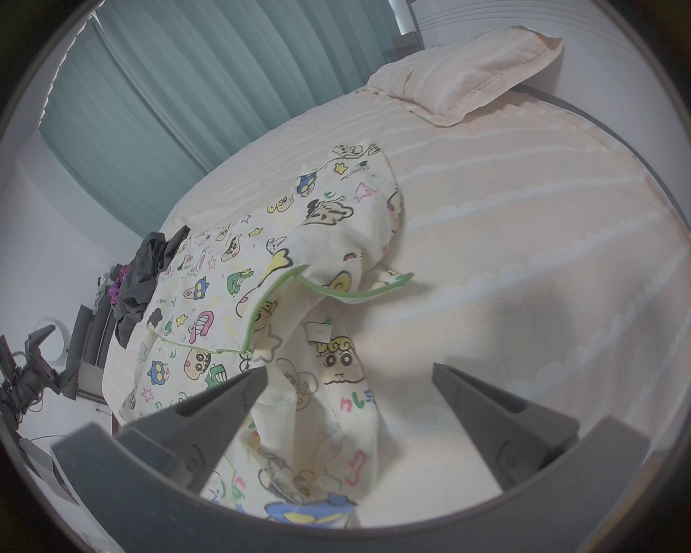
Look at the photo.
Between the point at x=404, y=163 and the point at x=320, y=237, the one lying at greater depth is the point at x=404, y=163.
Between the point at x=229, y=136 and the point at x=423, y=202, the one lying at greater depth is the point at x=229, y=136.
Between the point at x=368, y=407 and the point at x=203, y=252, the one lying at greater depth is the point at x=203, y=252.
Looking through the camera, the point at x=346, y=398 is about 11.4 centimeters away.
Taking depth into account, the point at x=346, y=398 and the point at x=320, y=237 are 10.7 centimeters apart.
